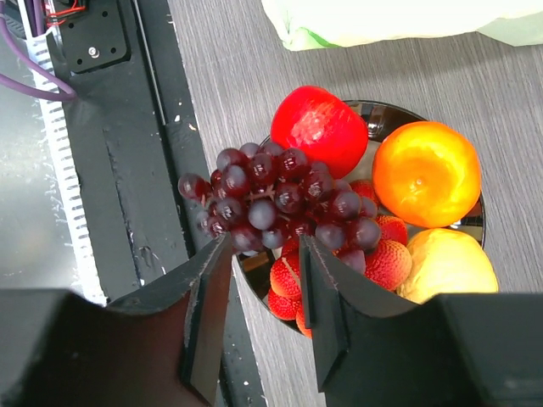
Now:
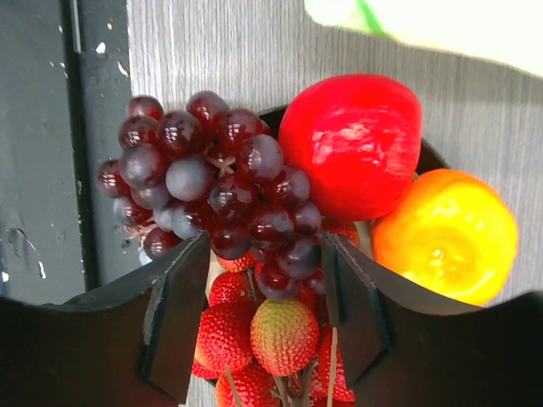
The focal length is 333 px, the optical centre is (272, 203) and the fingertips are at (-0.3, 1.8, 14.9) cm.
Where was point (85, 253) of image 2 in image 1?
[189, 254]
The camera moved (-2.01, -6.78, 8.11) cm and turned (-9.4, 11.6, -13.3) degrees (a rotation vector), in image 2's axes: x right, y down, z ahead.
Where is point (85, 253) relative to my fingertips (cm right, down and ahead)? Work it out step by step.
Match in image 1: (189, 254)
Lens distortion: small
With the camera's turn undone = (189, 254) rotated by (9.4, -11.6, 13.3) degrees = (110, 171)
Parallax in y = 171 - 253 = -82 px
Pixels from centre = 171 - 203 = -32 px
Depth = (focal length * move down - pixels from centre * move ahead) / parallax = (333 * (-6.78) - (-32) * 8.11) / (-82) = (-2257.74 - (-259.52)) / (-82) = -1998.22 / (-82) = 24.4 cm
Right of the camera: about -13.9 cm
Down from the camera: about 3.8 cm
Offset = (right, down, depth) - fingertips = (-13.9, 3.8, 24.4) - (-0.3, 1.8, 14.9) = (-13.6, 2.0, 9.5) cm
Is that point where the fingertips would close? no
